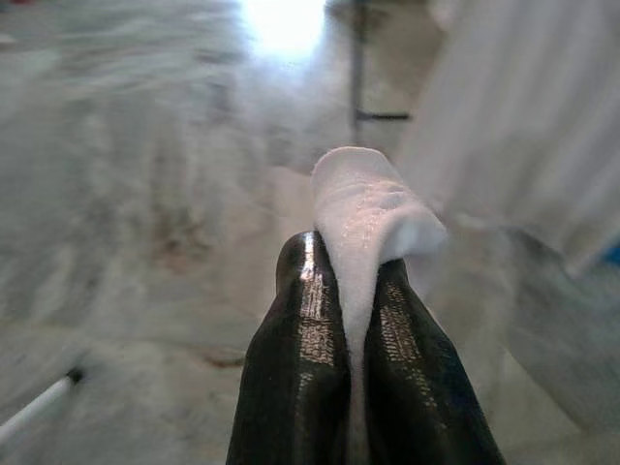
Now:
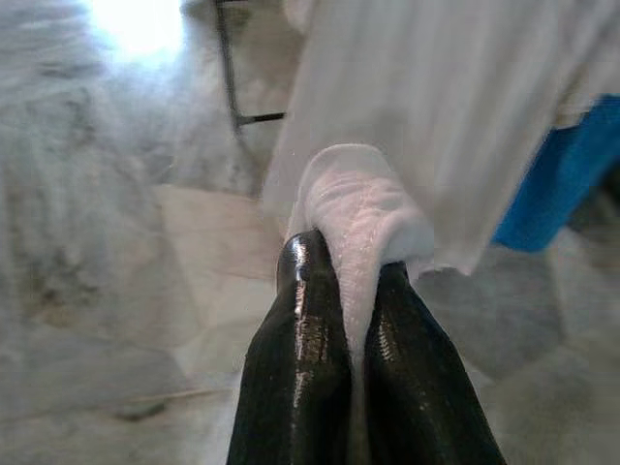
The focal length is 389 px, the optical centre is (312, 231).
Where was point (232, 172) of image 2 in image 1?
hidden
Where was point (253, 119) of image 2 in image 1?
[372, 117]
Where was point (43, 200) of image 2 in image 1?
[180, 164]
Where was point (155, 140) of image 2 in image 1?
[280, 126]
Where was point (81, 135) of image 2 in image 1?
[219, 114]
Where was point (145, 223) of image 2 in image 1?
[258, 198]
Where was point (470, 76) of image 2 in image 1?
[616, 93]
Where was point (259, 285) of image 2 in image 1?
hidden
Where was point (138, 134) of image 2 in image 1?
[266, 118]
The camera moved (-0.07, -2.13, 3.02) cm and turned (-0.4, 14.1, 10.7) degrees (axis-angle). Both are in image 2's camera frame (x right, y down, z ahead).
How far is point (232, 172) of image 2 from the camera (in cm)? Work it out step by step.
Match in image 1: hidden, so can't triangulate
Estimated depth: about 94.5 cm
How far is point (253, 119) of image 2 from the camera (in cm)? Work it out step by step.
Match in image 1: (372, 117)
Lens distortion: small
Corrected for the turn = (372, 117) rotated by (0.4, -14.1, -10.7) degrees = (254, 114)
Parallax in y = 114 - 119 = -5 px, too small to triangulate
Estimated depth: about 100.3 cm
